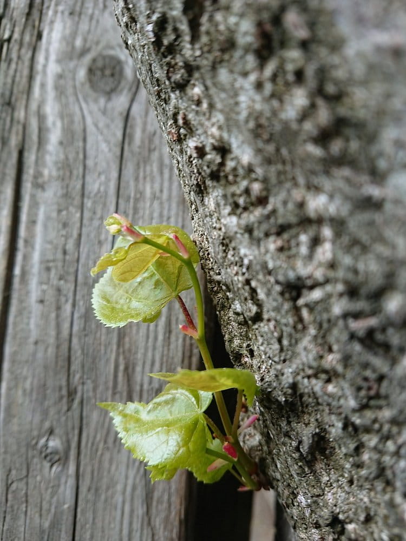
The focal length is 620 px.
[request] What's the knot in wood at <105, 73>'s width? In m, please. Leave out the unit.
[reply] 0.021
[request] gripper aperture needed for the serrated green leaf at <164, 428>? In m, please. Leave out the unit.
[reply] 0.035
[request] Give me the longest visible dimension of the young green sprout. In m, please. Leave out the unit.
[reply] 0.112
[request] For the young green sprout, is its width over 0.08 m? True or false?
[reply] False.
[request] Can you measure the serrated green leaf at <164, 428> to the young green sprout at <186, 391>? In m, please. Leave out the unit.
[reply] 0.020
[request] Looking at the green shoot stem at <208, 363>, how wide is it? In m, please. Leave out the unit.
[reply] 0.003
